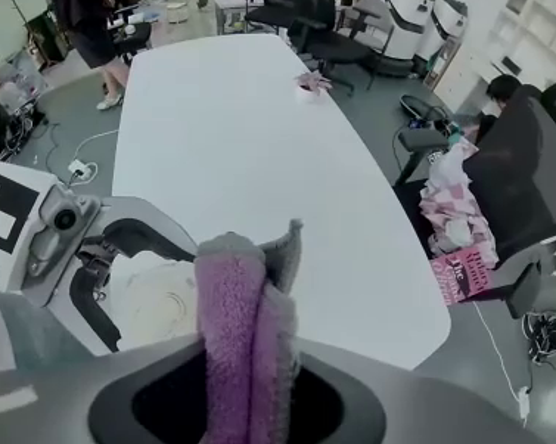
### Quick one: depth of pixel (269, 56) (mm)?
694

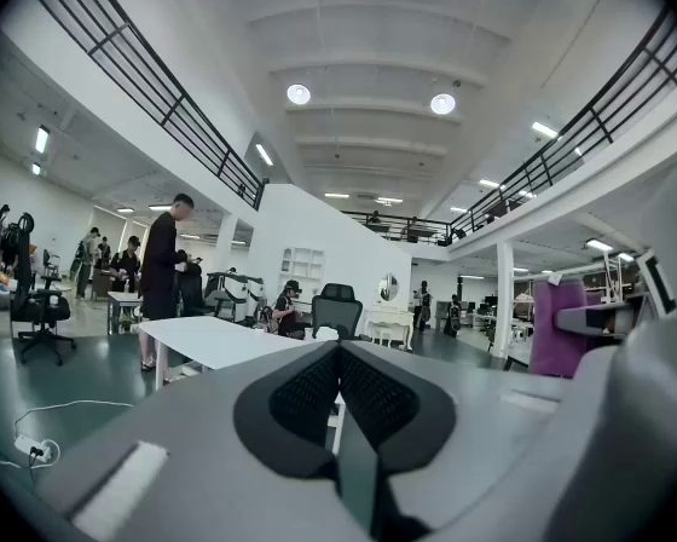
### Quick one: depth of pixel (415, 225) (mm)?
5922

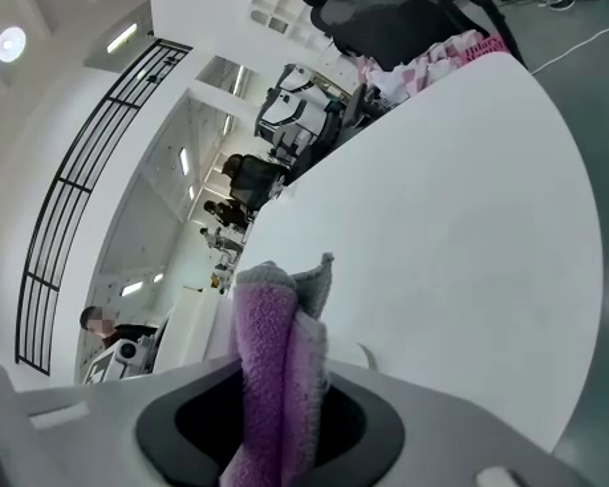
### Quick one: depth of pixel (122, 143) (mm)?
2084

